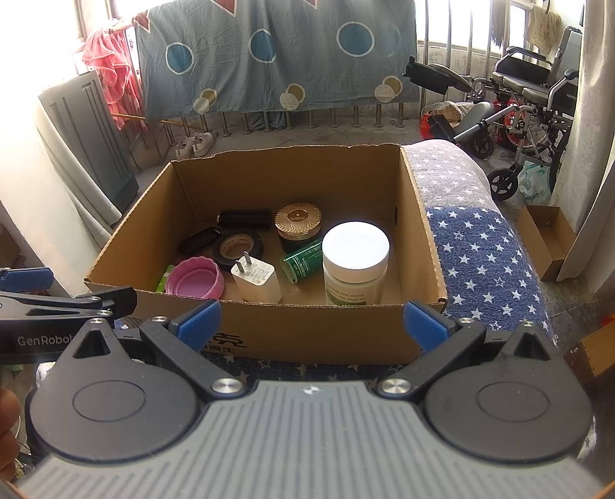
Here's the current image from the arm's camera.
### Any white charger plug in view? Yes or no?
Yes

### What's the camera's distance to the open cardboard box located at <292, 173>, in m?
Approximately 0.357m

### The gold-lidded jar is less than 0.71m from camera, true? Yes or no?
Yes

